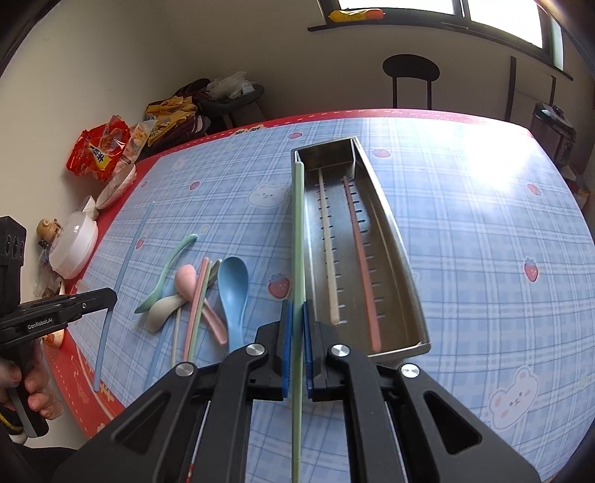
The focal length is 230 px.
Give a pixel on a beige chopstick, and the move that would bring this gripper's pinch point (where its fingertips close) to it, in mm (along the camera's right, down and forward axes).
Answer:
(327, 253), offset (33, -30, 119)

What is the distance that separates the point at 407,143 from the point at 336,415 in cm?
38.9

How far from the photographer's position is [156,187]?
499 mm

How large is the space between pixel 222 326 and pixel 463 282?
0.837ft

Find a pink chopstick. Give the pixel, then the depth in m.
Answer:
(360, 260), 0.232 m

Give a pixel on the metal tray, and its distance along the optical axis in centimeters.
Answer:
(403,256), 17.8 centimeters

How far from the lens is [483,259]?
0.614 ft

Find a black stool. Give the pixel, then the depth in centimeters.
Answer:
(411, 70), 64.8 centimeters

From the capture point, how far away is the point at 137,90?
71.5cm

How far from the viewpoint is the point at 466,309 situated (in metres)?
0.169

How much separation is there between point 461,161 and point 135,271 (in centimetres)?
58.2

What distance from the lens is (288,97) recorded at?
104.8cm

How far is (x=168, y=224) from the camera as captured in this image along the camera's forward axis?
1.240 ft

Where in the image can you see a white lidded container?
[73, 245]

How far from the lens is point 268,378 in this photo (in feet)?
0.221

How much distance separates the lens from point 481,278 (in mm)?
177

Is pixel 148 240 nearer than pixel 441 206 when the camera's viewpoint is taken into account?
No

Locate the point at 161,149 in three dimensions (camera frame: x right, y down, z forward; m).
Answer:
(-0.546, -0.396, 0.745)

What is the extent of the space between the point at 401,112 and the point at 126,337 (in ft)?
2.165

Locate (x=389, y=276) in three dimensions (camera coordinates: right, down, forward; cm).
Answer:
(9.3, 2.9, 21.3)

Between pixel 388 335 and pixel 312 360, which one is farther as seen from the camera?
pixel 388 335

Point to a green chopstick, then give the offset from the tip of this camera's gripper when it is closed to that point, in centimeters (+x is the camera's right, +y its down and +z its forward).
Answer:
[298,230], offset (0.0, -4.7, 1.6)
